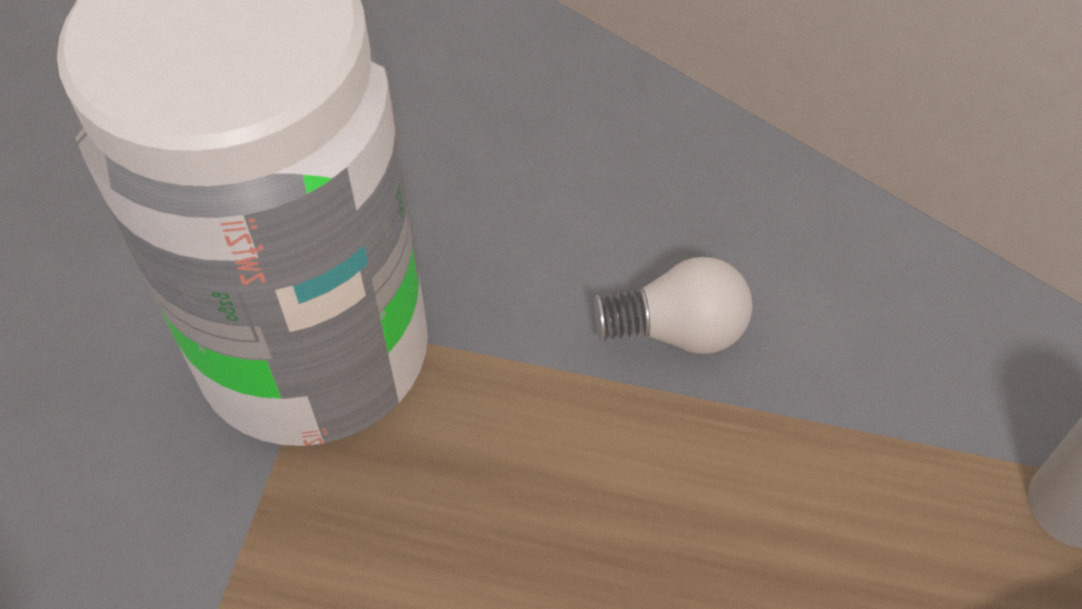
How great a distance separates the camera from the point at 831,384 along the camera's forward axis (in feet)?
1.154

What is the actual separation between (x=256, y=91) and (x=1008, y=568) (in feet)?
0.745

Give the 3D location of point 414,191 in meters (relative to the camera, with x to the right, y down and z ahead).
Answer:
(-0.041, -0.036, 0.390)

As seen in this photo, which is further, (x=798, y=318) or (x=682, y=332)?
(x=798, y=318)

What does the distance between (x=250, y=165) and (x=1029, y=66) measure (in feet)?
2.151

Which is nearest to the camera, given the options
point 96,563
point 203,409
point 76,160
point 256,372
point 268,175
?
point 268,175

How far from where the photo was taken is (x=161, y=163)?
237mm

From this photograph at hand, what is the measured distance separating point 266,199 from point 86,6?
55 mm

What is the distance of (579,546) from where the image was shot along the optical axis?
325 mm

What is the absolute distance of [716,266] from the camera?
0.342m

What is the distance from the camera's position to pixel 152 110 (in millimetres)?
235

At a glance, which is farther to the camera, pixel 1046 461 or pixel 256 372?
pixel 1046 461

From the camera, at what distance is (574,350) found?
0.358 meters

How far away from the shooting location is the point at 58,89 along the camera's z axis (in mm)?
414

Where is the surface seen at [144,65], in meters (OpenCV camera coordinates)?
(-0.079, -0.047, 0.241)

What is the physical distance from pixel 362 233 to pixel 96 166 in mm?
57

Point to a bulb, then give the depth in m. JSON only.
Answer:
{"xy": [682, 307], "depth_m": 0.338}

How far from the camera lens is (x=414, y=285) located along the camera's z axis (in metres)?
0.321
